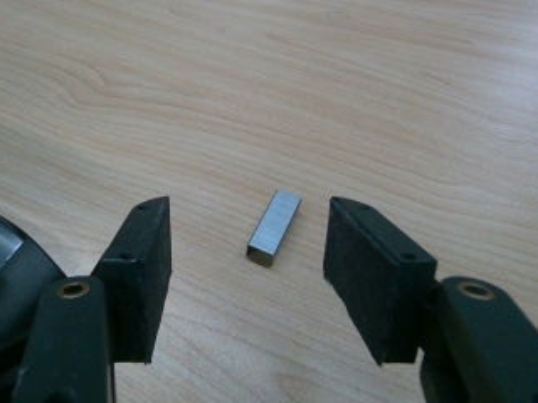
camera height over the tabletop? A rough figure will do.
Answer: 15 cm
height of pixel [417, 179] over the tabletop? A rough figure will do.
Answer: 0 cm
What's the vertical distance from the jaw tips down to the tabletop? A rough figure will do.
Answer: 5 cm
